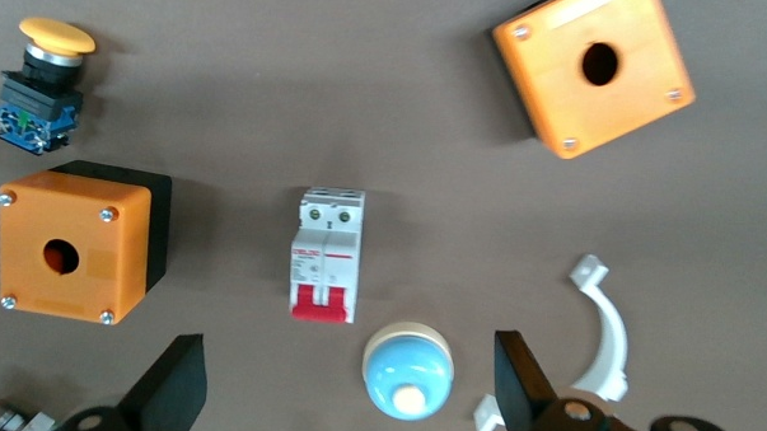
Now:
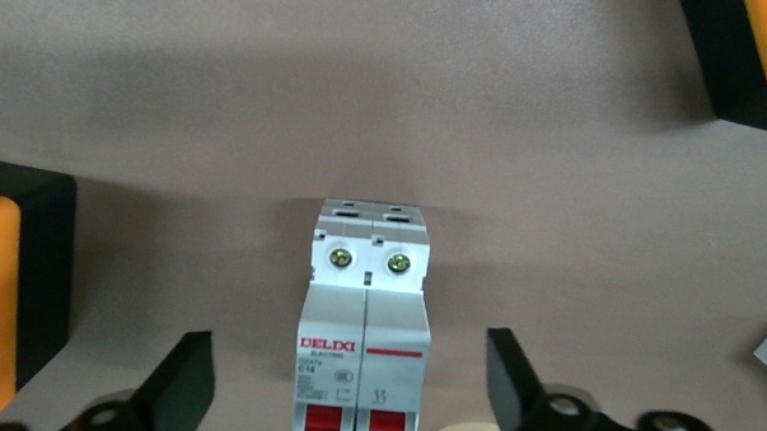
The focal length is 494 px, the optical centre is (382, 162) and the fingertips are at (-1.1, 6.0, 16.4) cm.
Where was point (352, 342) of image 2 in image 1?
[318, 251]
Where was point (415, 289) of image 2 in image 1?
[353, 230]
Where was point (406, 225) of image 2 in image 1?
[351, 198]
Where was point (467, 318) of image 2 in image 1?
[396, 256]
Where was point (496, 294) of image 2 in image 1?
[414, 241]
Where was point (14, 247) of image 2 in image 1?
[147, 214]
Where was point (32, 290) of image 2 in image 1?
[153, 237]
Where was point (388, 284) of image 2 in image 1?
[340, 227]
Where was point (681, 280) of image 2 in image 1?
[522, 232]
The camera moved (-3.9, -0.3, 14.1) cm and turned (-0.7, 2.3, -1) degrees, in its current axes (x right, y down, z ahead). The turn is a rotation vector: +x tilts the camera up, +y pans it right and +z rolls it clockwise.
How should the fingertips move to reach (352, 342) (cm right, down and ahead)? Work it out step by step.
In image 1: (318, 251)
Lens distortion: small
Without the rotation = (318, 251) rotated by (0.7, -2.3, 1) degrees = (296, 244)
Shift in y = 244 − 342 = -98 px
Pixels from centre = 244 − 162 = 82 px
Depth = (focal length × move down − pixels from centre × move ahead) ÷ shift = (494 × (-0.3) − 82 × 14.1) ÷ (-98) = (-148.2 − 1156.2) ÷ (-98) = -1304.4 ÷ (-98) = 13.3 cm
Right of the camera = (x − centre x) × depth ÷ focal length = (352 − 382) × 13.3 ÷ 494 = -0.8 cm
Down from the camera = (y − centre y) × depth ÷ focal length = (342 − 162) × 13.3 ÷ 494 = 4.8 cm
Offset = (right, down, depth) − fingertips = (-0.8, 4.8, 13.3) − (-1.1, 6.0, 16.4) = (0.3, -1.2, -3.1) cm
Between the fingers? maybe
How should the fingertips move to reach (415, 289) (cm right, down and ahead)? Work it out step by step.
In image 1: (353, 230)
Lens distortion: small
Without the rotation = (353, 230) rotated by (0.7, -2.3, 1) degrees = (332, 223)
Shift in x = 332 − 415 = -83 px
Pixels from centre = 332 − 382 = -50 px
Depth = (focal length × move right − pixels from centre × move ahead) ÷ shift = (494 × (-3.9) − (-50) × 14.1) ÷ (-83) = (-1926.6 − (-705)) ÷ (-83) = -1221.6 ÷ (-83) = 14.7 cm
Right of the camera = (x − centre x) × depth ÷ focal length = (415 − 382) × 14.7 ÷ 494 = 1.0 cm
Down from the camera = (y − centre y) × depth ÷ focal length = (289 − 162) × 14.7 ÷ 494 = 3.8 cm
Offset = (right, down, depth) − fingertips = (1.0, 3.8, 14.7) − (-1.1, 6.0, 16.4) = (2.1, -2.2, -1.7) cm
Between the fingers? no
